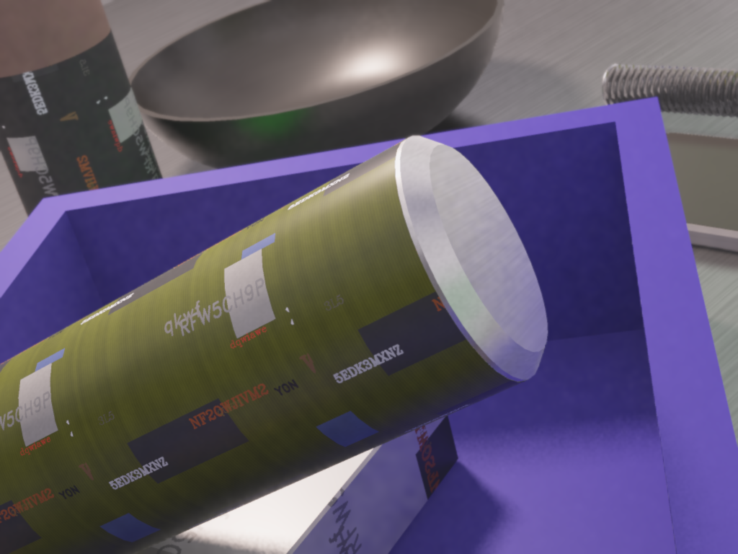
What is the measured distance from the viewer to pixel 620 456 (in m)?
0.322

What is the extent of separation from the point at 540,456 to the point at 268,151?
21.4cm

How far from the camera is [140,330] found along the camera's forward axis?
0.778ft

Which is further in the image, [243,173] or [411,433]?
[243,173]

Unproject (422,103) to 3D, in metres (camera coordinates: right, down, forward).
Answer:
(0.023, -0.073, 0.495)

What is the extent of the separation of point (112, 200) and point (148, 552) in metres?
0.131

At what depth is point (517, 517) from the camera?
0.311 metres

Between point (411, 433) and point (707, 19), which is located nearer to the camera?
point (411, 433)

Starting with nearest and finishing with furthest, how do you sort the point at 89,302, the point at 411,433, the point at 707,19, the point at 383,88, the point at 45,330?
the point at 411,433
the point at 45,330
the point at 89,302
the point at 383,88
the point at 707,19

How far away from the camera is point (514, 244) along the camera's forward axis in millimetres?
246

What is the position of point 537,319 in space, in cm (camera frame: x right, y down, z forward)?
(3.4, 0.8, 23.6)

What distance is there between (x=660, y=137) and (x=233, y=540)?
15.7 centimetres

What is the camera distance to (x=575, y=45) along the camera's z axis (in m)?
0.617

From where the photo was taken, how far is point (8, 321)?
0.334 meters

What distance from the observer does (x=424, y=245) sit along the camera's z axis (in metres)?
0.209

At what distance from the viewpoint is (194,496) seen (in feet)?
0.792

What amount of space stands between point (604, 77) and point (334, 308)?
0.326m

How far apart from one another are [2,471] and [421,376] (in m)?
0.095

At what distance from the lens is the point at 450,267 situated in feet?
0.687

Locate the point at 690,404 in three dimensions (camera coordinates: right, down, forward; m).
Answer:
(0.060, 0.024, 0.220)

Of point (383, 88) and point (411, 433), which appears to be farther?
point (383, 88)

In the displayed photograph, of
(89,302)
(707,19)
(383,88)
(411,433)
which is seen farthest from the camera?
(707,19)

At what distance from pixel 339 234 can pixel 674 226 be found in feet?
0.326
